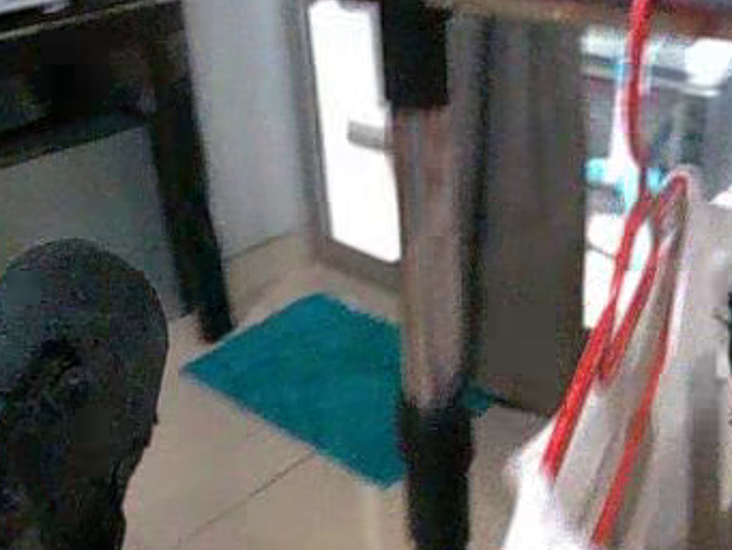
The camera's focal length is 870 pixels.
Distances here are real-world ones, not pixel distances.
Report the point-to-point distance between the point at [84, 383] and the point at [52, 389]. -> About 0.4 centimeters.
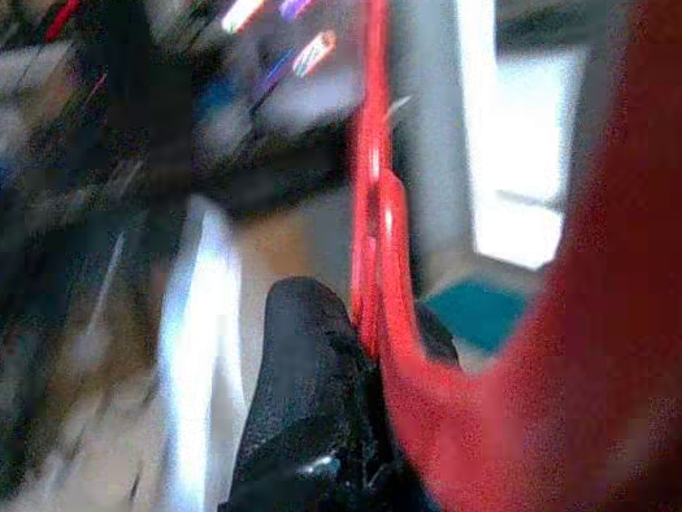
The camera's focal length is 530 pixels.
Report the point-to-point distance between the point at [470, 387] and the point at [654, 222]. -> About 2.7 centimeters.
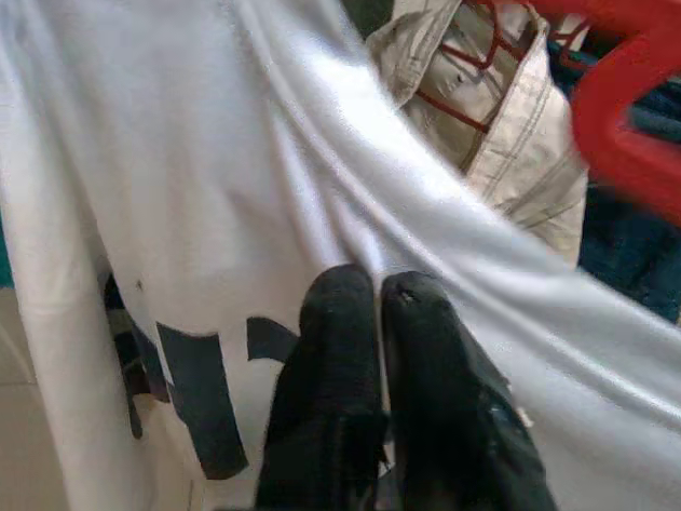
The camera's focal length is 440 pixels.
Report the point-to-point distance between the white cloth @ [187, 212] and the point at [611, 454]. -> About 12.4 centimeters.
